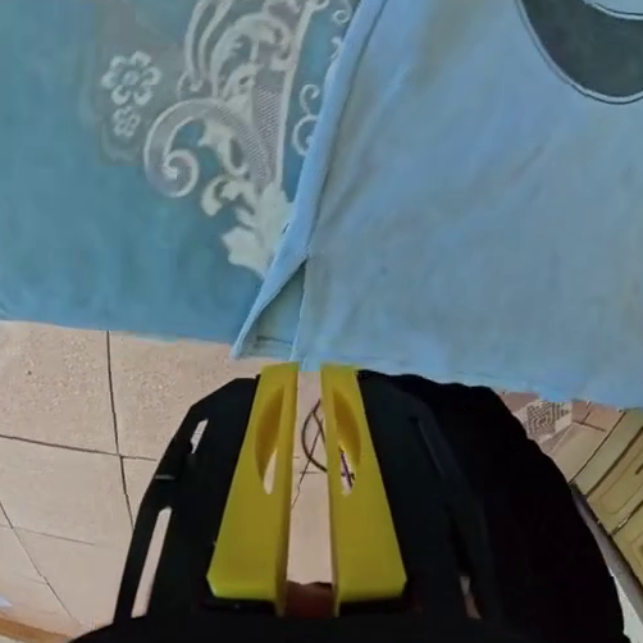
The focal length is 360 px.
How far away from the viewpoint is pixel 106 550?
120.8 centimetres

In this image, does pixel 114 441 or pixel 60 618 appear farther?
pixel 60 618

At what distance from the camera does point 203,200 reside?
0.244 metres

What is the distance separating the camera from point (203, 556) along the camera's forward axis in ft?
0.190

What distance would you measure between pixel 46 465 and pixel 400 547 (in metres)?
1.366

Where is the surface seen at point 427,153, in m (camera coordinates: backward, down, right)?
(-0.255, -0.130, 0.080)

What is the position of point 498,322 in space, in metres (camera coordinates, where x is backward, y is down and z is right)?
(-0.325, -0.004, 0.171)

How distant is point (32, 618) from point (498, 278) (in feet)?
12.124

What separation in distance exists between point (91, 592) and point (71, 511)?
961mm

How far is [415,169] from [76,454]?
121.6 cm

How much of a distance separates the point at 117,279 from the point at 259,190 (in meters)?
0.129

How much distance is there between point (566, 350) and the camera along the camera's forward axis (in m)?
0.356

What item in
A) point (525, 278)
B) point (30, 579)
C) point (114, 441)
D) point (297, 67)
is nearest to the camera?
point (297, 67)

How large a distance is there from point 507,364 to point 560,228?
148 millimetres

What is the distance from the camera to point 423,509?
0.070 meters

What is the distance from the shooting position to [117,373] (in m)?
0.846

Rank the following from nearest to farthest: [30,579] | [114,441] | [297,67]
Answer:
[297,67], [114,441], [30,579]

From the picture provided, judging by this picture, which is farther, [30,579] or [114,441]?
[30,579]

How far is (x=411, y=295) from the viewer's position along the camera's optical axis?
301mm

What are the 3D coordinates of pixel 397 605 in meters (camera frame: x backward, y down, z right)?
(-0.053, 0.053, 0.015)

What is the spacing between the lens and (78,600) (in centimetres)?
145.7

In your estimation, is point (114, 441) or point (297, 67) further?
point (114, 441)

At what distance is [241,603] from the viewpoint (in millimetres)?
52
